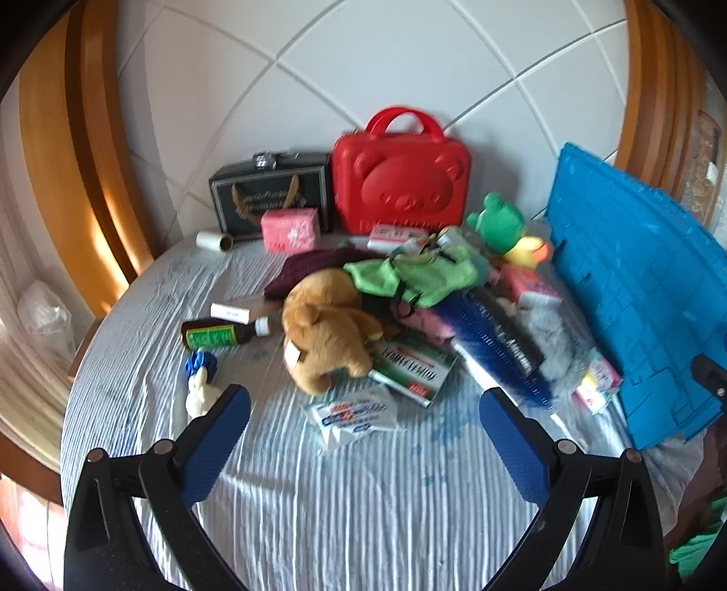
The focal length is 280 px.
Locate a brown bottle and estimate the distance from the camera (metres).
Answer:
(221, 333), 0.386 metres

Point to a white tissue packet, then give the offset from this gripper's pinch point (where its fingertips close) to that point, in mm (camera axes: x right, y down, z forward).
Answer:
(355, 412), offset (-9, 90, 177)

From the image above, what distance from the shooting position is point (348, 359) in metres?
0.305

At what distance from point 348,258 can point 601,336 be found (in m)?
0.459

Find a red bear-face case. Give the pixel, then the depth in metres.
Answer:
[400, 182], 0.509 metres

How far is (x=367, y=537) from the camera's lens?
221mm

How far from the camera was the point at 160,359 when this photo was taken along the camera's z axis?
0.405m

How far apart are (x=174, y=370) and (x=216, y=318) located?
133mm

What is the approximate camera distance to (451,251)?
0.418m

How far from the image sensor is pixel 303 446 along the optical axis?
30.1cm

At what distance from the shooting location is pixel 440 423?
0.320m

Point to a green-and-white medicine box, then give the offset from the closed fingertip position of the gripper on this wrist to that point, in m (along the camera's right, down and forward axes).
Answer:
[411,370], offset (0.064, 0.053, 0.226)

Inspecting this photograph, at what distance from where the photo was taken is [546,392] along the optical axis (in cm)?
30.9

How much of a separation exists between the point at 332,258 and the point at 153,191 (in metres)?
0.624

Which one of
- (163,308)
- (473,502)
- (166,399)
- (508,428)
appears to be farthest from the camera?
(163,308)

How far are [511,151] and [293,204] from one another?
1.971ft

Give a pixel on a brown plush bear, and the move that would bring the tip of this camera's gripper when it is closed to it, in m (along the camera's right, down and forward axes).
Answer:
[326, 327], offset (-0.038, -0.010, 0.163)

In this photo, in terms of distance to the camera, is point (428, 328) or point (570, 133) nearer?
point (428, 328)

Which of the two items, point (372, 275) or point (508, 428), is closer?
point (508, 428)

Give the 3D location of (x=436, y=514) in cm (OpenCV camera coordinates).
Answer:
(8.1, 23.2, 23.7)

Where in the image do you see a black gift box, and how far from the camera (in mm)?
(273, 194), 544 mm

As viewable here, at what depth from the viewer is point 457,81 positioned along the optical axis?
19.52 inches

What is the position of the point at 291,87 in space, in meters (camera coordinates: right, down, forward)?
(-0.156, -0.471, 0.460)
